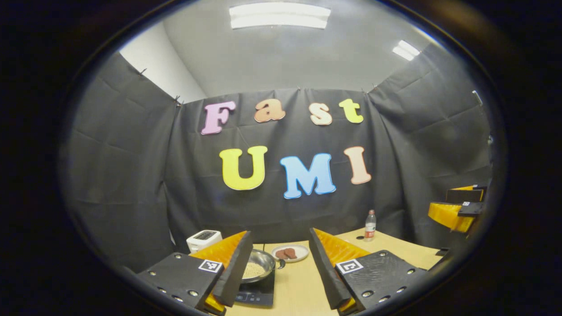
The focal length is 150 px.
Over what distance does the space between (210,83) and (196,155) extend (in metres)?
2.14

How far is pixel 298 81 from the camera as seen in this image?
7.752 feet

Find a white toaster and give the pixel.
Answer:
(203,240)

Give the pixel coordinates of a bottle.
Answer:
(369, 225)

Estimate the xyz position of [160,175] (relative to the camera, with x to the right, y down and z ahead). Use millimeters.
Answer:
(-951, 146, 829)

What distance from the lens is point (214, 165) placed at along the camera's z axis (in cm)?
95.7

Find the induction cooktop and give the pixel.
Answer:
(257,294)

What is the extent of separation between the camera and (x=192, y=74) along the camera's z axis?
1832mm

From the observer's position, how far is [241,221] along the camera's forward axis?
84.1cm

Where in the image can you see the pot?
(259, 269)

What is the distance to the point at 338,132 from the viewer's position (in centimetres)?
105.5

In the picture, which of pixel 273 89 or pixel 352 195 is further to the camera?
pixel 273 89

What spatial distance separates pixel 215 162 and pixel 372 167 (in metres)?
1.18

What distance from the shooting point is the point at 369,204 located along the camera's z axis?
87.5cm

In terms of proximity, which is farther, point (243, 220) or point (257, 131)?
point (257, 131)

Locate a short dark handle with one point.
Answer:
[282, 264]

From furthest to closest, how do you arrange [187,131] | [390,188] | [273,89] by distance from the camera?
1. [273,89]
2. [187,131]
3. [390,188]

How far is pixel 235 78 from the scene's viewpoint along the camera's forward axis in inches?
86.42

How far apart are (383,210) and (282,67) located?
8.701ft

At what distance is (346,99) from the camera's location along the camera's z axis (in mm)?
1182

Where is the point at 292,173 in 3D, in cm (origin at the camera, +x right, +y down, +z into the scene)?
(7.8, 11.5, 95.0)

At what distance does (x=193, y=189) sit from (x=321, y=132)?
1082 millimetres
